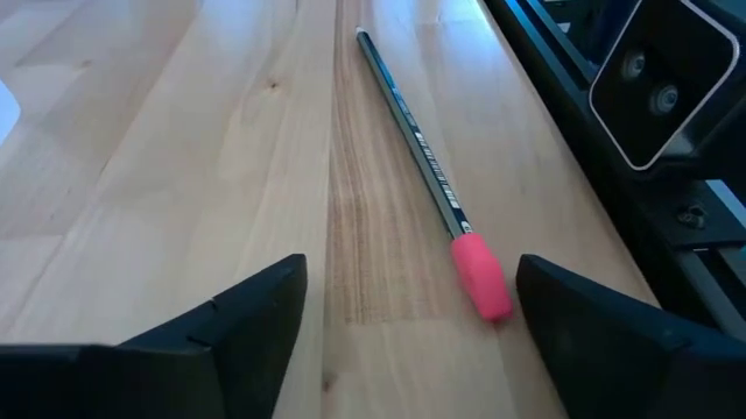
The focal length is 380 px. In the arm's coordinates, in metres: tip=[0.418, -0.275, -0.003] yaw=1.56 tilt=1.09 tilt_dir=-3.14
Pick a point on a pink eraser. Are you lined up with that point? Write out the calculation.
Pink eraser: pixel (480, 277)
Spot straight below the gripper: (410, 290)
Error right in the image: about 0.019 m
Error up in the image: about -0.001 m
Image right, in the arm's axes = (cos(yaw), sin(yaw)) = (cos(1.56), sin(1.56)) = (0.011, 1.000)
Image up, in the arm's axes = (-sin(yaw), cos(yaw)) = (-1.000, 0.011)
Move = error right * image right + error up * image up = 0.019 * (0.011, 1.000) + (-0.001) * (-1.000, 0.011) = (0.001, 0.019) m
Target = tip + move = (0.418, -0.275) + (0.001, 0.019) = (0.419, -0.256) m
Distance to move = sqrt(0.001^2 + 0.019^2) = 0.019 m
Lined up (within 0.02 m)? 0.019 < 0.02, so yes
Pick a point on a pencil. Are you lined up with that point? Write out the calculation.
Pencil: pixel (415, 139)
Spot straight below the gripper: (410, 290)
Error right in the image: about 0.005 m
Error up in the image: about 0.062 m
Image right, in the arm's axes = (cos(yaw), sin(yaw)) = (cos(1.56), sin(1.56)) = (0.011, 1.000)
Image up, in the arm's axes = (-sin(yaw), cos(yaw)) = (-1.000, 0.011)
Move = error right * image right + error up * image up = 0.005 * (0.011, 1.000) + 0.062 * (-1.000, 0.011) = (-0.062, 0.006) m
Target = tip + move = (0.418, -0.275) + (-0.062, 0.006) = (0.356, -0.269) m
Distance to move = sqrt((-0.062)^2 + 0.006^2) = 0.062 m
Lined up (within 0.02 m)? 0.062 >= 0.02, so no
